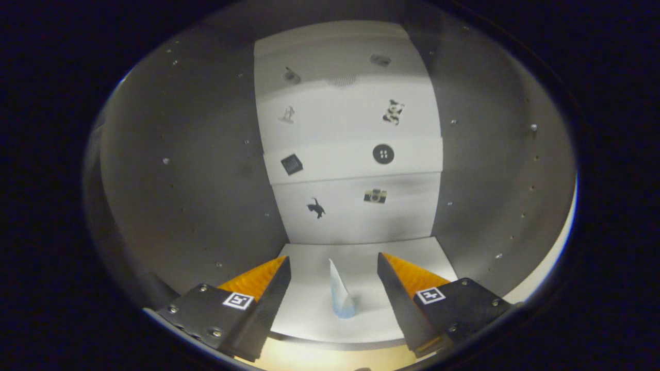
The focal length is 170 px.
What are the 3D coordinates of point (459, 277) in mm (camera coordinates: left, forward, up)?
(-211, 187, -165)

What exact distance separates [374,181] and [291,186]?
0.547 feet

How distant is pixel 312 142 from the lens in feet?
1.004

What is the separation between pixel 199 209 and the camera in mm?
161

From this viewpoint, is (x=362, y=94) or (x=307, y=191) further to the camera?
(x=307, y=191)

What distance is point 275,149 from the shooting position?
317 mm

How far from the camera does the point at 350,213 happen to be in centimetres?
34.9

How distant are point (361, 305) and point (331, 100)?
0.408m

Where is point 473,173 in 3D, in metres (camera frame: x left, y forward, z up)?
(-0.193, 0.175, 0.030)

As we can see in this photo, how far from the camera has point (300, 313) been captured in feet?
0.641

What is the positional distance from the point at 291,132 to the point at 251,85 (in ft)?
0.534

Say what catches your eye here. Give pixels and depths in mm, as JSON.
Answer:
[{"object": "white floor", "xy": [412, 252], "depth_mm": 298}, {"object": "white back wall", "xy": [351, 154], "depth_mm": 306}, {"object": "open cabinet", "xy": [196, 180], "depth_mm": 160}]

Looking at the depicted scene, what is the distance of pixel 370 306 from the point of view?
0.198 m

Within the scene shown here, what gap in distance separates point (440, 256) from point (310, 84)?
46.7 centimetres

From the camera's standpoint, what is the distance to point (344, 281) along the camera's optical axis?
25.9 cm

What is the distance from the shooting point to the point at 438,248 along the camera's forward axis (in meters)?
0.288

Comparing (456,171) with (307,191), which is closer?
(456,171)

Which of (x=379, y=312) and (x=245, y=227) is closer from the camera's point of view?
(x=379, y=312)
